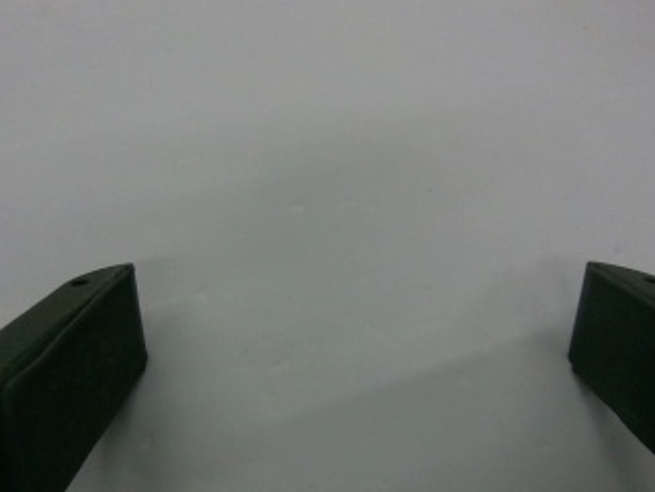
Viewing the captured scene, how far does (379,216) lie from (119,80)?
3.53 inches

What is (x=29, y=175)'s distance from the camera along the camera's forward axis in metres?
0.117

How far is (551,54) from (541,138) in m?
0.038

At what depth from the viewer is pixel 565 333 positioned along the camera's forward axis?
103mm

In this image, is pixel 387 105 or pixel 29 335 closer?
pixel 29 335

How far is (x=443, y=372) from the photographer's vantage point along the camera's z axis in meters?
0.099

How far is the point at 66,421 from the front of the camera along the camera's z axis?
6.3 cm

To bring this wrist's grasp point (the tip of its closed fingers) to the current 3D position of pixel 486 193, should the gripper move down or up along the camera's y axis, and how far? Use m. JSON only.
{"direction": "up", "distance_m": 0.022}

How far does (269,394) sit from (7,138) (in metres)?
0.103

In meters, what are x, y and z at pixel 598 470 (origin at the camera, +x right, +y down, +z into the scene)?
(0.055, 0.046, 0.091)

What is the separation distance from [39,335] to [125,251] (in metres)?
0.051

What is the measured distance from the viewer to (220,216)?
0.373ft

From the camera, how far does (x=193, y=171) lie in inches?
4.71

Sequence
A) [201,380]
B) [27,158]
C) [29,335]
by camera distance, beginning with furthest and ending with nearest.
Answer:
[27,158] → [201,380] → [29,335]

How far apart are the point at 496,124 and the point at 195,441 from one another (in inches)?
4.53

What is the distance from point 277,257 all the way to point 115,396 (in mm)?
48

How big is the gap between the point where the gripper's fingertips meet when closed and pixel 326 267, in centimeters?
1.0

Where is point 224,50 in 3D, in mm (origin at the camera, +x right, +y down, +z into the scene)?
(-33, -63, 142)

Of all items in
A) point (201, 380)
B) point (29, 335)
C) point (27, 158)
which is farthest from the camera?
point (27, 158)

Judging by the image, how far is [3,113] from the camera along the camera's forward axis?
12.7 centimetres

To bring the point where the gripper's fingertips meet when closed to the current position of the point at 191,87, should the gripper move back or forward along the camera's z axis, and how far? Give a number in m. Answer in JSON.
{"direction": "forward", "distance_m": 0.020}

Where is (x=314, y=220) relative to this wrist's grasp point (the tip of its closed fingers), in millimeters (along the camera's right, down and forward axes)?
(-11, -14, 0)

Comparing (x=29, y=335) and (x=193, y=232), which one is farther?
(x=193, y=232)

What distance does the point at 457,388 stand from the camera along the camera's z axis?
0.097 metres

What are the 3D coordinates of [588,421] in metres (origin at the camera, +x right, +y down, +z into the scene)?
(0.056, 0.037, 0.095)

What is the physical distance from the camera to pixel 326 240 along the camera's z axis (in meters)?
0.111
